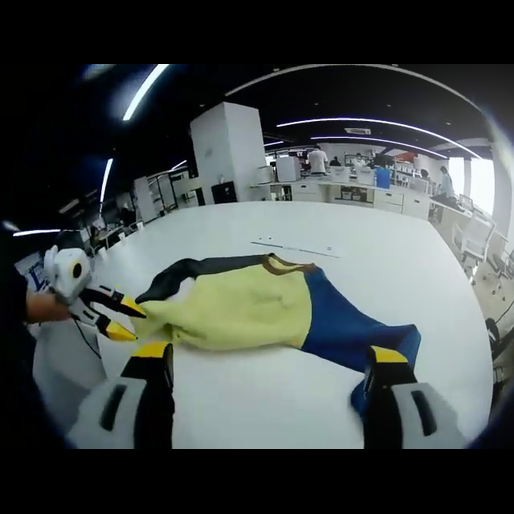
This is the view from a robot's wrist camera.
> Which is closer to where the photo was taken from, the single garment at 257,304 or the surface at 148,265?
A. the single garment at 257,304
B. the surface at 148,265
A
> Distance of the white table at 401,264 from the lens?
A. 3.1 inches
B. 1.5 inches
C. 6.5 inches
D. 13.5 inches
D
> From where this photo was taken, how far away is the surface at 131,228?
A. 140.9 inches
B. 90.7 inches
A
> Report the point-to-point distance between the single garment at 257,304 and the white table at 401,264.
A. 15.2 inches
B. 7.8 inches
A
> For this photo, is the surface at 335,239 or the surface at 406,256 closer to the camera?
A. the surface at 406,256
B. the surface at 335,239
A
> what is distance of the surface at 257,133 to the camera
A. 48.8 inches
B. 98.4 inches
B
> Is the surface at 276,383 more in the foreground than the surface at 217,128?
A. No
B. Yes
B
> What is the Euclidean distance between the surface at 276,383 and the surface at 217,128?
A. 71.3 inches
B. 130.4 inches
B
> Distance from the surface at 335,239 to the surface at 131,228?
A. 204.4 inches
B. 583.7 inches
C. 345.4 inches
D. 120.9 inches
A
